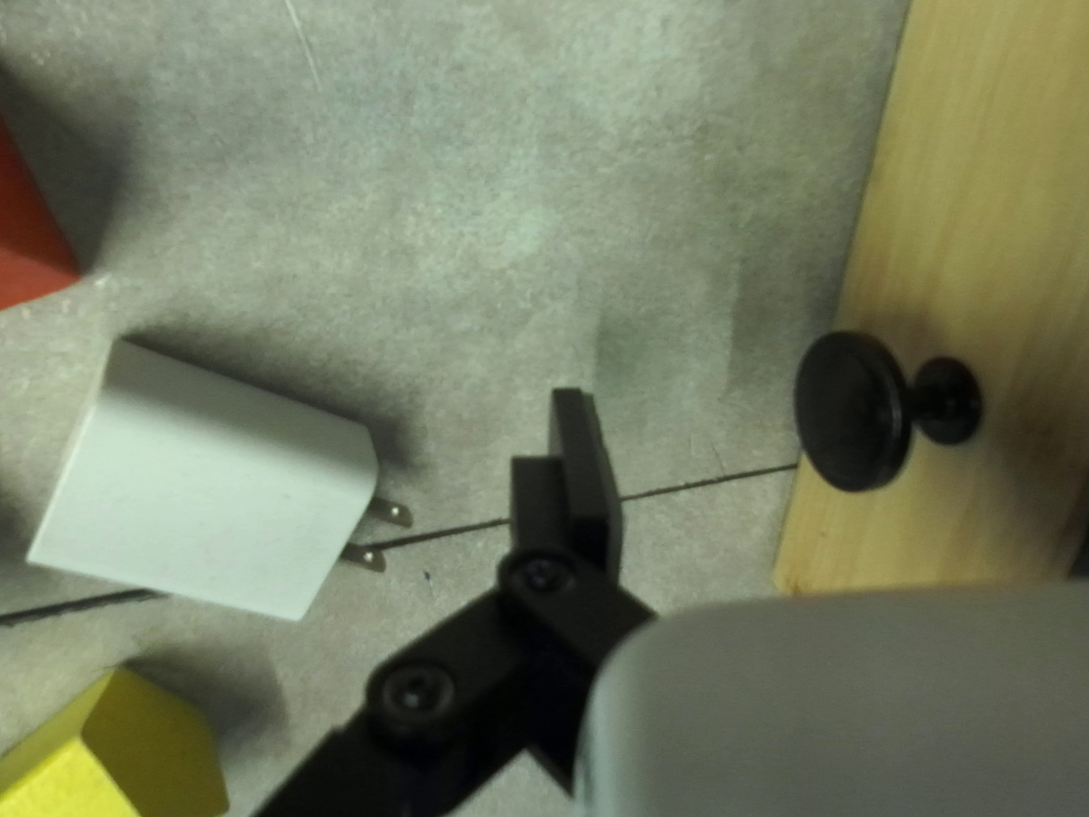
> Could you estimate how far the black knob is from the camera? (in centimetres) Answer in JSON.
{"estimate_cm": 16.5}
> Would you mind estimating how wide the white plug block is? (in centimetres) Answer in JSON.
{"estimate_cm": 5.2}
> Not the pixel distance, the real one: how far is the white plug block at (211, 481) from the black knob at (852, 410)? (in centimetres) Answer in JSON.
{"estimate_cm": 12.2}
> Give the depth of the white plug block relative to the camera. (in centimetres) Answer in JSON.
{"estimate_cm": 15.0}
